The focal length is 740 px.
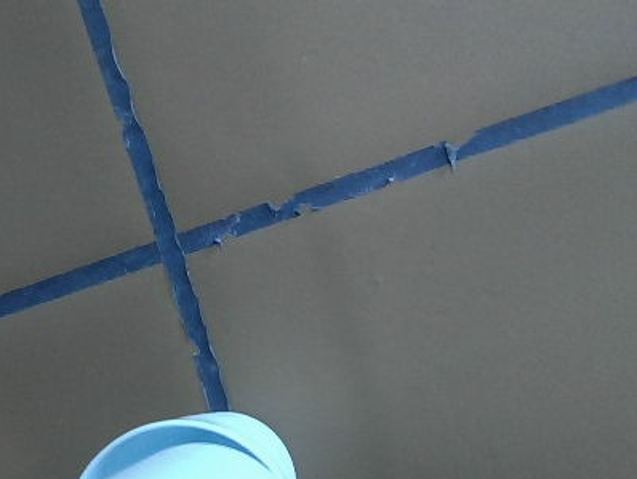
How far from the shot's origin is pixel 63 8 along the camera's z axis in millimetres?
334

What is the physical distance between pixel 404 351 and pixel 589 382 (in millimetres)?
76

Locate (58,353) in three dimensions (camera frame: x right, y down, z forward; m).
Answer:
(-0.119, 0.052, 0.329)

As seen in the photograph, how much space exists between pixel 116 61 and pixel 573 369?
0.785 feet

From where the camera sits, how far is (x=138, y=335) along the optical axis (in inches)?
12.87

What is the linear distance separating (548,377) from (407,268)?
0.073 metres

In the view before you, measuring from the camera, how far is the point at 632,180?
31.7 cm

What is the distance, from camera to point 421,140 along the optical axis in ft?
1.059

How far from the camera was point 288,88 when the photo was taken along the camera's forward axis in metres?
0.329

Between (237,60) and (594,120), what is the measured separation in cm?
15.4

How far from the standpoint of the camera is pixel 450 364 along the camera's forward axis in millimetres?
318

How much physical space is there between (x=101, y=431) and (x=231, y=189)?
12.4 cm

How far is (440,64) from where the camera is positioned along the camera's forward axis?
32.5 centimetres

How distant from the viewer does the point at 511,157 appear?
0.321 meters

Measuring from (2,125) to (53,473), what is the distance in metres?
0.162

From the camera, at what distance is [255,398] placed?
12.67 inches

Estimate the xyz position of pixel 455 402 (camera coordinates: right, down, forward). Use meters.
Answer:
(0.057, 0.069, 0.317)

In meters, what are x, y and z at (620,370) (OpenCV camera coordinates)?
(0.123, 0.054, 0.314)
